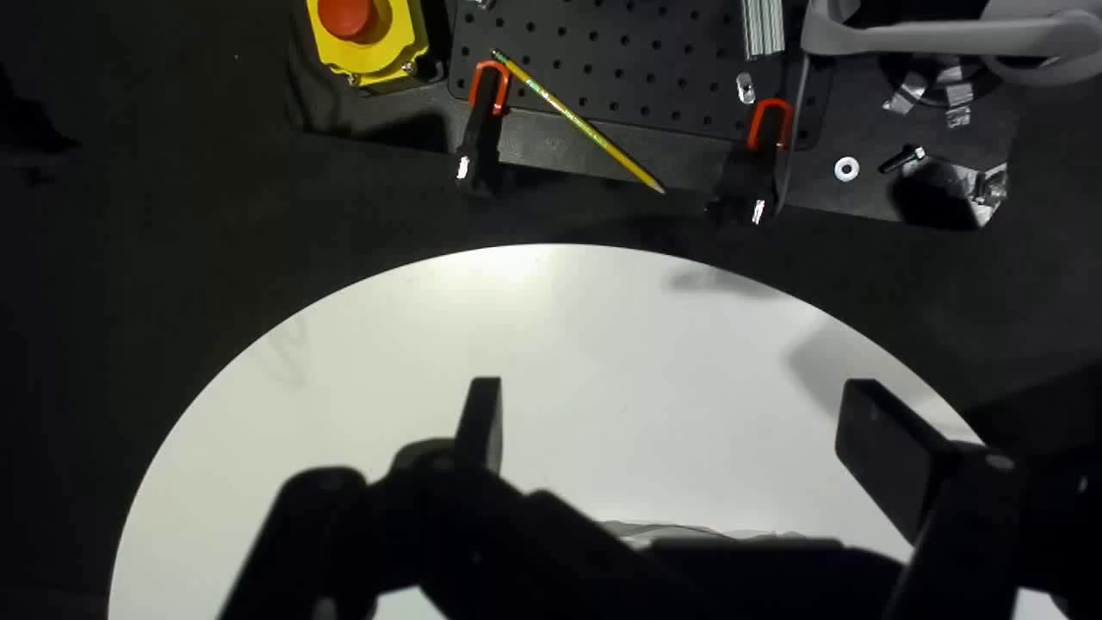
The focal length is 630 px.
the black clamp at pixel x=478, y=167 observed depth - 51.9 centimetres
